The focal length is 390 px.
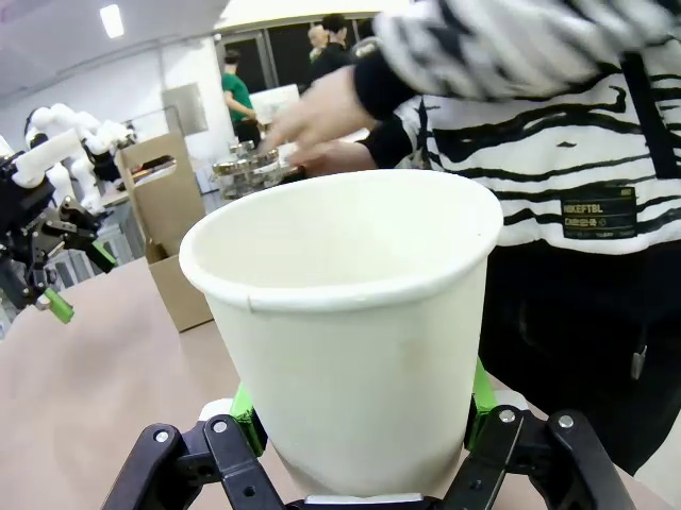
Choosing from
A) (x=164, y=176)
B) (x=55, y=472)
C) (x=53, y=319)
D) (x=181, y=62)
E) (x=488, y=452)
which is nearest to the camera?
(x=488, y=452)

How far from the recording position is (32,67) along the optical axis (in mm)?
3254

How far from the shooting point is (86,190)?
227.0cm

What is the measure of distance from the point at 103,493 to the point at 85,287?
0.537 meters

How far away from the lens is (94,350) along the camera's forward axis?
429mm

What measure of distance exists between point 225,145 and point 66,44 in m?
3.210

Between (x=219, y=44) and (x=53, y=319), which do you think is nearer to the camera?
(x=53, y=319)

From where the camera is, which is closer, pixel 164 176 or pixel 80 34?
pixel 164 176

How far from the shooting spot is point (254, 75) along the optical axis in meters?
5.888

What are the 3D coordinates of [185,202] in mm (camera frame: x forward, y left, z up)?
(474, 202, 80)

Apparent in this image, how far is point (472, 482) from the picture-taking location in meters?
0.077

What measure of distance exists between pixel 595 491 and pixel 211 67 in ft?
22.096

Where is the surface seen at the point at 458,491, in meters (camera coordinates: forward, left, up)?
(0.079, -0.028, -0.055)

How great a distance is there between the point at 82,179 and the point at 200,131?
3.882 metres

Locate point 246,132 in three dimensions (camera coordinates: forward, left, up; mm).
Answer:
(4092, 1058, 1470)

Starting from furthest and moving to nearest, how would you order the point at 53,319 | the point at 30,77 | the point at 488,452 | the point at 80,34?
the point at 30,77 > the point at 80,34 > the point at 53,319 > the point at 488,452

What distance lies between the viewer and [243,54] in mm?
5674

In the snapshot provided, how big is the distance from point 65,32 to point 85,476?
4536 mm

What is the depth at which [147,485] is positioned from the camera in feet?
0.250

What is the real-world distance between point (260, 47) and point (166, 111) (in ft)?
6.256

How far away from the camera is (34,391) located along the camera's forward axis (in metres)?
0.359

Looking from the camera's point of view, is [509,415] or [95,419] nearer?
[509,415]

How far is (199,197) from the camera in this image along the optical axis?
1.579 ft
